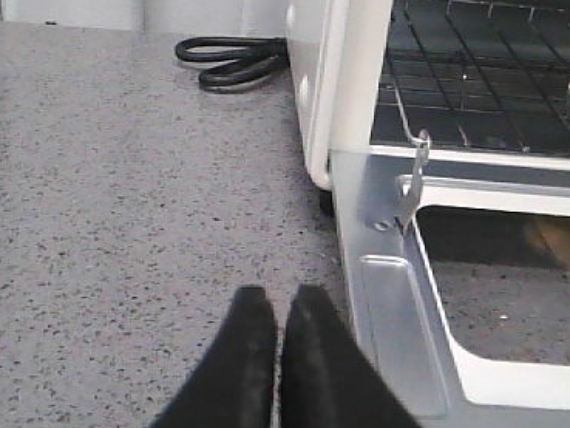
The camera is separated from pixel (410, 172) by 33.5 cm.
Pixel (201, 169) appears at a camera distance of 40.5 cm.
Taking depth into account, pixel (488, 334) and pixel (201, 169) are 17.2 cm apart.
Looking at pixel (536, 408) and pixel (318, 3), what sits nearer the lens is pixel (536, 408).
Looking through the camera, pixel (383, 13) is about 31.1 cm away.
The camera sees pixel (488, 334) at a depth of 30.9 cm.
